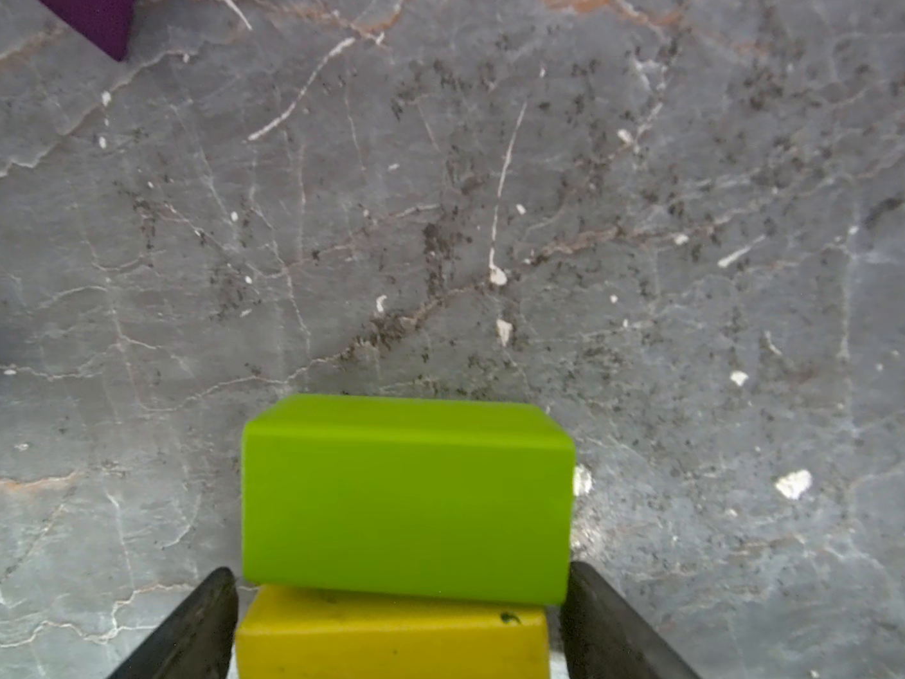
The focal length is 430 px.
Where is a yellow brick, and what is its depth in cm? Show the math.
Pixel: (394, 672)
Edges: (239, 670), (549, 670)
Apparent size = 549 - 239 = 310 px
Actual size ≈ 5.4 cm
Distance = focal length * actual size / apparent size = 430 * 5.4 / 310 = 7.5 cm
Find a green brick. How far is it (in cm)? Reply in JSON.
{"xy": [407, 498], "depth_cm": 7.4}
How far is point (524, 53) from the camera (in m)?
0.097
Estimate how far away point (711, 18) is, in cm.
9.4
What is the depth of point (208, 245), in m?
0.105
